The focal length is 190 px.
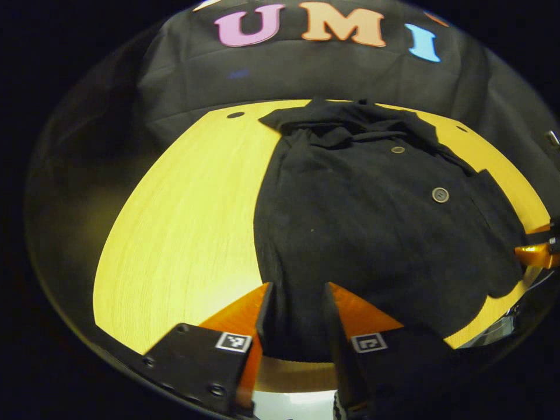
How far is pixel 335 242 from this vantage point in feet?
0.484

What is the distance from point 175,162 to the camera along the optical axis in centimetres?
28.6

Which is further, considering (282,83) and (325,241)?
(282,83)

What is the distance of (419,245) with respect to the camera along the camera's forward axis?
12.9cm

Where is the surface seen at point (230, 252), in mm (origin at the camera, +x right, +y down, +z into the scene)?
(-44, 43, 156)

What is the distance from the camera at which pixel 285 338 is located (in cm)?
10.0

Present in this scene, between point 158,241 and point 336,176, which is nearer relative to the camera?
point 158,241

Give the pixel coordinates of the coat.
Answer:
[372,233]

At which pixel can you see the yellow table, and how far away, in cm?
(178, 221), 18.5 cm

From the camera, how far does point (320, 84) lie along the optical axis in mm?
570

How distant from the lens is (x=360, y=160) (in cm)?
22.2

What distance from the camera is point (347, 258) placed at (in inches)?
5.41

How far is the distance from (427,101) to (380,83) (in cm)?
25.8

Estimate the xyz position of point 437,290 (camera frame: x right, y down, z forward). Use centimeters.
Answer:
(12.7, 7.6, 9.6)

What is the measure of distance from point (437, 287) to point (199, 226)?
9.20 inches

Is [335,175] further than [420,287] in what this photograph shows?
Yes

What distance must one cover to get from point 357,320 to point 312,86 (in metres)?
0.816

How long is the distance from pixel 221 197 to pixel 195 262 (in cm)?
9.0

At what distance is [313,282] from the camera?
13.1 cm
